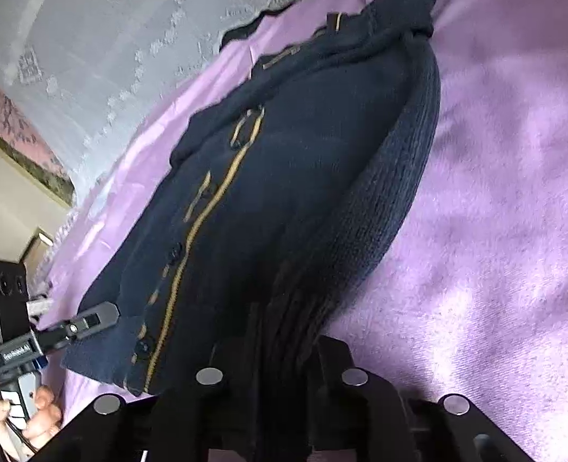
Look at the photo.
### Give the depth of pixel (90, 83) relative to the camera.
about 34.5 in

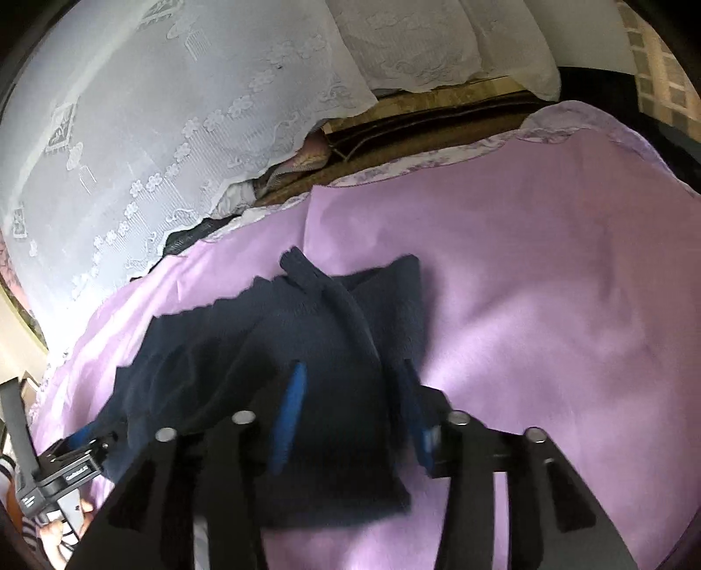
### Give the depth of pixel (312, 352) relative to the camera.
about 6.6 in

